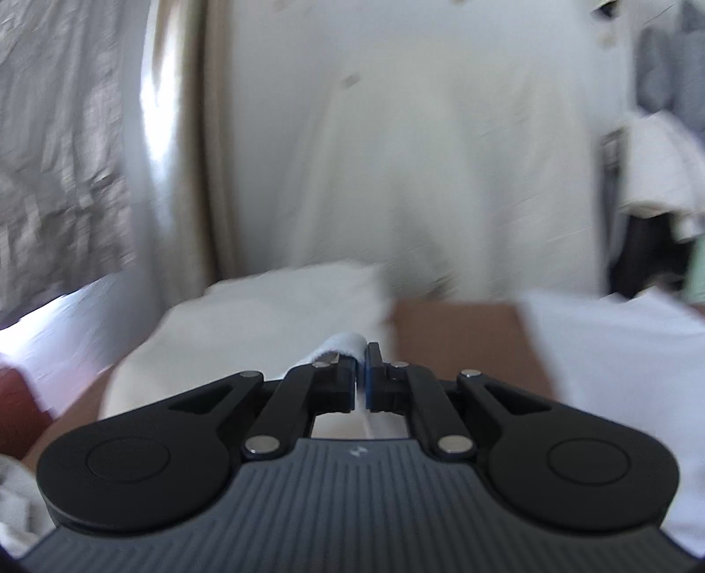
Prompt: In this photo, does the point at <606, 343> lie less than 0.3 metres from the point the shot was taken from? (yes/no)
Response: No.

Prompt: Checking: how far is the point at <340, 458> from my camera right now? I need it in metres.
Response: Approximately 0.058 metres.

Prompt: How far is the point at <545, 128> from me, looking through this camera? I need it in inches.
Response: Around 27.3 inches.

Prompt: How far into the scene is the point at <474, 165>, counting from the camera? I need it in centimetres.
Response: About 69.5 centimetres from the camera.

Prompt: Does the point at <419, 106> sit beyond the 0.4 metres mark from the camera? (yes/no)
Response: Yes.

